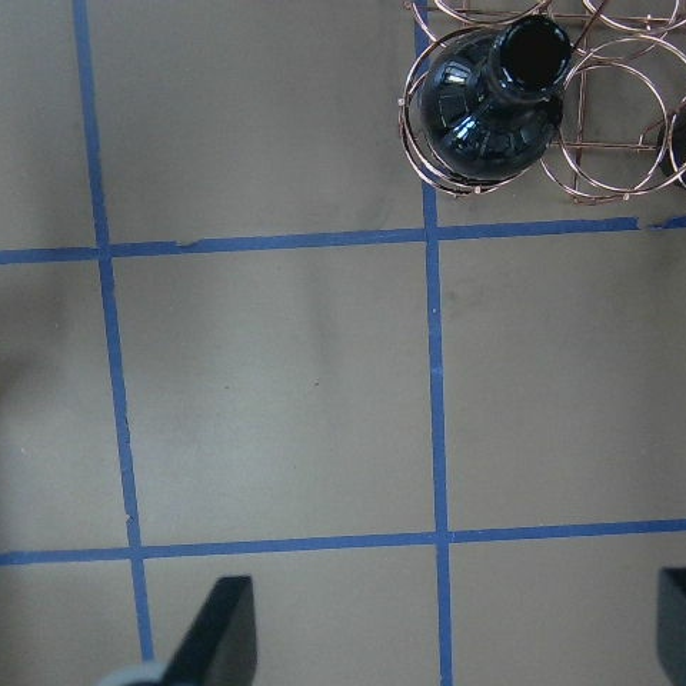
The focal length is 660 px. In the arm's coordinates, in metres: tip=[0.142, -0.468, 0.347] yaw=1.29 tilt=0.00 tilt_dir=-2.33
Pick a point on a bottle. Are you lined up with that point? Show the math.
Bottle: pixel (473, 75)
Going straight down, the gripper lands at: (420, 377)
Error right in the picture ~ 0.021 m
Error up in the picture ~ 0.167 m
Picture right, in the arm's axes = (cos(yaw), sin(yaw)) = (cos(1.29), sin(1.29)) = (0.277, 0.961)
Picture up, in the arm's axes = (-sin(yaw), cos(yaw)) = (-0.961, 0.277)
Move = error right * picture right + error up * picture up = 0.021 * (0.277, 0.961) + 0.167 * (-0.961, 0.277) = (-0.155, 0.066) m
New position = tip + move = (0.142, -0.468) + (-0.155, 0.066) = (-0.013, -0.402) m
Length of the move = sqrt((-0.155)**2 + 0.066**2) = 0.168 m
Lined up (within 0.02 m)? 0.168 >= 0.02, so no
